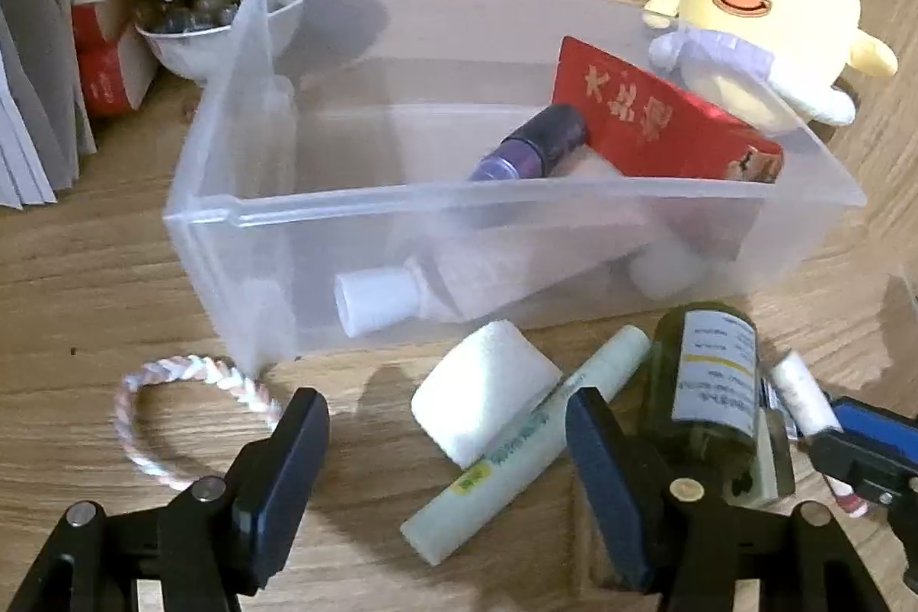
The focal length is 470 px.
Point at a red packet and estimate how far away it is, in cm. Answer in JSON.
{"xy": [649, 128], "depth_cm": 19.6}
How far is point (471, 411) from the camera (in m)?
0.116
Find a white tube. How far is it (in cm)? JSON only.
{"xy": [514, 465], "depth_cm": 12.6}
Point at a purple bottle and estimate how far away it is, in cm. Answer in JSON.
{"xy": [531, 152], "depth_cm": 19.5}
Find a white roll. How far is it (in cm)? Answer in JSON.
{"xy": [493, 379], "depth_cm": 11.8}
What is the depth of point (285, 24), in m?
0.194
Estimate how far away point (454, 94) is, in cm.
25.2
